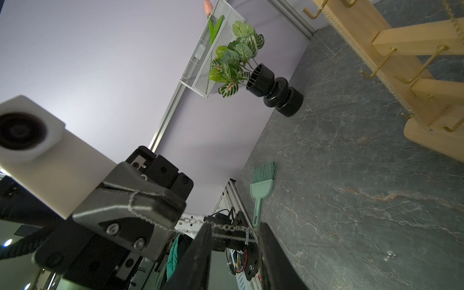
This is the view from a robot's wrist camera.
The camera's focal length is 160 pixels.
Q1. Which is horizontally closer to the image's left edge, the potted plant or the gold hook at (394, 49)?
A1. the potted plant

Q2. Which is nearer the right edge of the frame, the gold hook or the potted plant?
A2. the gold hook

Q3. Would the gold hook need a longer hook than the potted plant to pull it in to the camera?
A3. no

